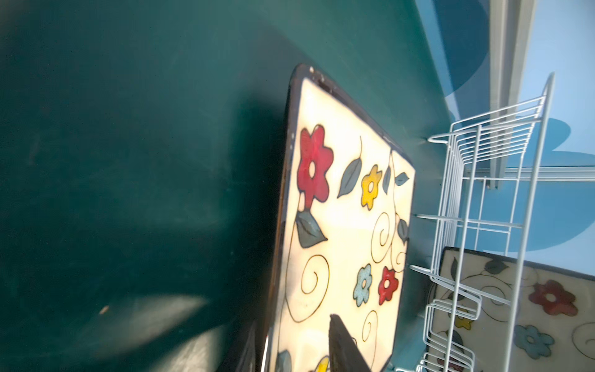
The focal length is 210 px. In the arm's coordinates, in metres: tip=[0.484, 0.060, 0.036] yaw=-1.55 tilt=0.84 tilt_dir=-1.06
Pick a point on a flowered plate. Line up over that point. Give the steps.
Flowered plate: at (348, 172)
Going straight down, the gripper lands at: (258, 304)
Offset right in the picture ~ 0.055 m
Offset up in the picture ~ 0.066 m
Picture right, in the arm's axes = (cos(yaw), sin(yaw)) = (cos(-1.55), sin(-1.55)) = (0.021, -1.000)
Picture up, in the arm's axes = (-sin(yaw), cos(yaw)) = (1.000, 0.021)
Move = offset right * picture right + offset up * picture up = 0.055 * (0.021, -1.000) + 0.066 * (1.000, 0.021) = (0.067, -0.054) m
Goal = tip + move = (0.484, 0.060) + (0.067, -0.054) = (0.551, 0.006) m
Distance to move = sqrt(0.067**2 + (-0.054)**2) = 0.086 m
Lined up before the move (within 0.02 m)? 0.086 >= 0.02, so no
